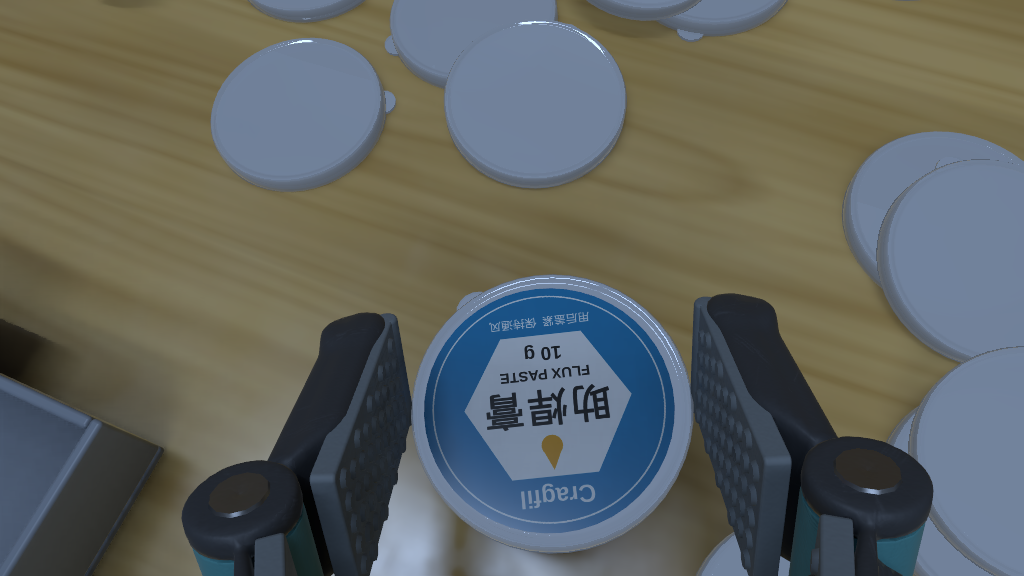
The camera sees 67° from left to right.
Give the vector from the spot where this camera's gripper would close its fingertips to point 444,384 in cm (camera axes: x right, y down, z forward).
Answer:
(-1.9, -0.1, 1.5)

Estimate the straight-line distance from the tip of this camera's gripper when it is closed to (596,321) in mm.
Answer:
24

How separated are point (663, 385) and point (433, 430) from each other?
4.4 cm

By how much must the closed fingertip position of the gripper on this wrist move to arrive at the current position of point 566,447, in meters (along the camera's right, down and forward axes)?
(0.004, 0.010, 0.008)

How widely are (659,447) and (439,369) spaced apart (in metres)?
0.044

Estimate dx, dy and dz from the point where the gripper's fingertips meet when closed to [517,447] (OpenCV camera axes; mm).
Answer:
(-5, 10, 9)

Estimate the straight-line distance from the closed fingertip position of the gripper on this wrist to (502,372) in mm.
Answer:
18

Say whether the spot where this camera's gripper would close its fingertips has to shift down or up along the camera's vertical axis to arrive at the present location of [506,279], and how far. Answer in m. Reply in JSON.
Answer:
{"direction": "up", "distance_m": 0.022}

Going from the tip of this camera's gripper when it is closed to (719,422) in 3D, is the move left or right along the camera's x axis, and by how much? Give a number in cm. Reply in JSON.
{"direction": "right", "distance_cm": 2.7}

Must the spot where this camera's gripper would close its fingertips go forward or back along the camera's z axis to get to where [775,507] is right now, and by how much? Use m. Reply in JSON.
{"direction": "back", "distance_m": 0.031}

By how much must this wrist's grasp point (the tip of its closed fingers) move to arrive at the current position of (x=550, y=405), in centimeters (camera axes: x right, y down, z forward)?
(0.1, 0.3, 1.2)

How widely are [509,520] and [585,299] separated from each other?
4.5 cm

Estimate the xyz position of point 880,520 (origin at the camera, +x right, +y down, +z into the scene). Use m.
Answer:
(0.043, 0.027, 0.089)

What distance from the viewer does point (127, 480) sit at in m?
0.191

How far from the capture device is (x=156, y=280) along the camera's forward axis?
0.731 ft

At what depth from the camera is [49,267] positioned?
228 millimetres

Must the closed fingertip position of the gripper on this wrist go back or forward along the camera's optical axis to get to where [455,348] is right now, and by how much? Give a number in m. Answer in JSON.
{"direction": "forward", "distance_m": 0.018}

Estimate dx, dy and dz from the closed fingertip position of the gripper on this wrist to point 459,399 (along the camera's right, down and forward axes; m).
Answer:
(-0.016, 0.002, 0.014)

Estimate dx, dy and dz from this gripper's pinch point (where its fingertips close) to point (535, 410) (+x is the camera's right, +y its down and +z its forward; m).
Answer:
(-0.002, 0.004, 0.012)

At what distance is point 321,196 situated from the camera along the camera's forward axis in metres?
0.230
